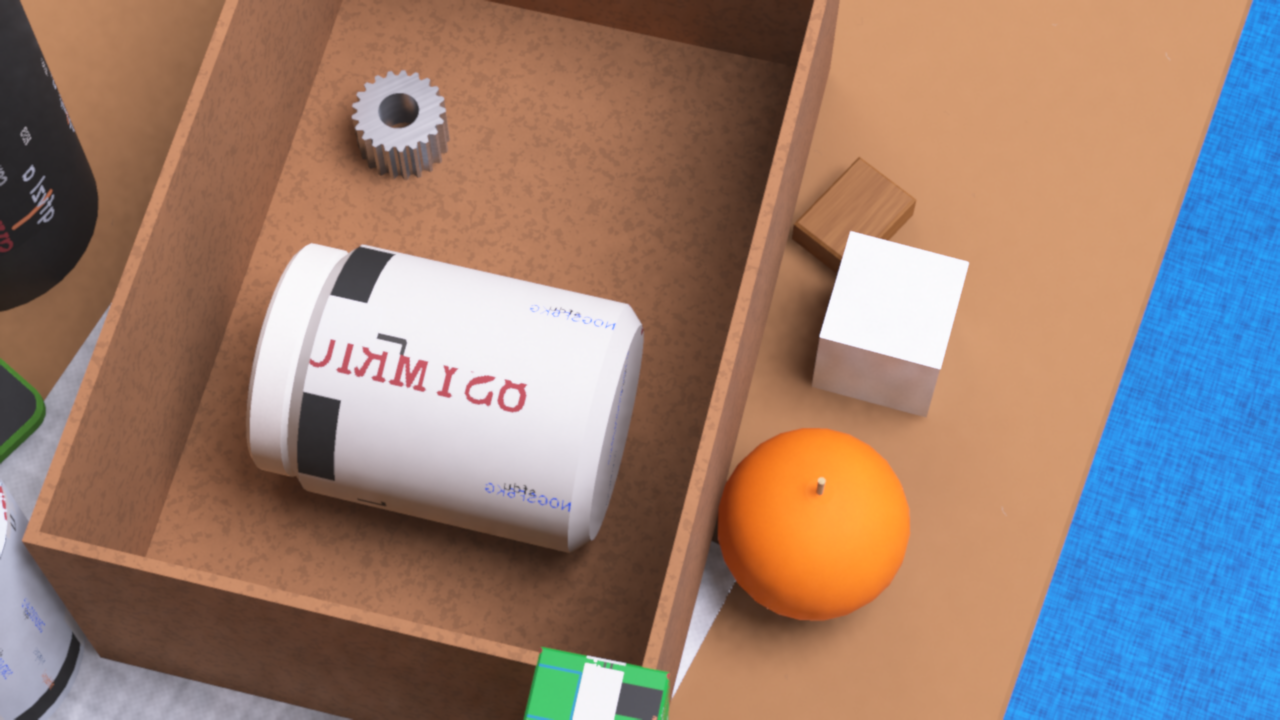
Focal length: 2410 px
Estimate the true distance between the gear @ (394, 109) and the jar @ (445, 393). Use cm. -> 17.2
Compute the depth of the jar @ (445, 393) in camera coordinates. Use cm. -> 79.8
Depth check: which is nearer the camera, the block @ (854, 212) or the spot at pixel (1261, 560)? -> block @ (854, 212)
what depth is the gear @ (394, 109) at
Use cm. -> 92.9
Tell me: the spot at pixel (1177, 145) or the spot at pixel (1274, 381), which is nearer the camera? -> spot at pixel (1177, 145)
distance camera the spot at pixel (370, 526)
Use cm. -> 87.0
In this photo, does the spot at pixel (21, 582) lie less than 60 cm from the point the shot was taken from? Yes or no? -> No
